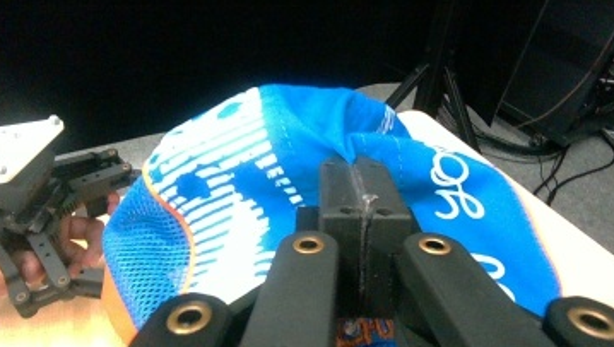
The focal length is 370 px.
Operator: Can you tell how far the spot at pixel [356, 77] is from the camera, in meters?
Robot: Approximately 1.398 meters
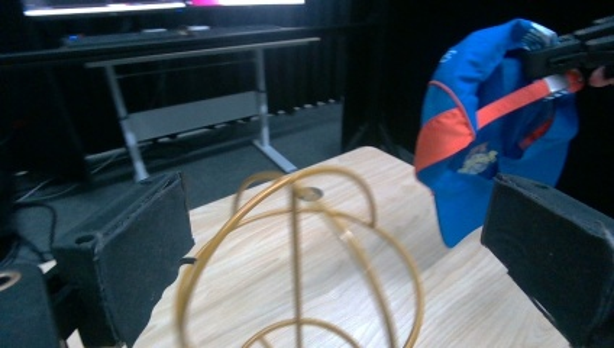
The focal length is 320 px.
Operator: Can you tell how far the spot at pixel [577, 239] is from the camera, in meters?
Robot: Approximately 0.064 meters
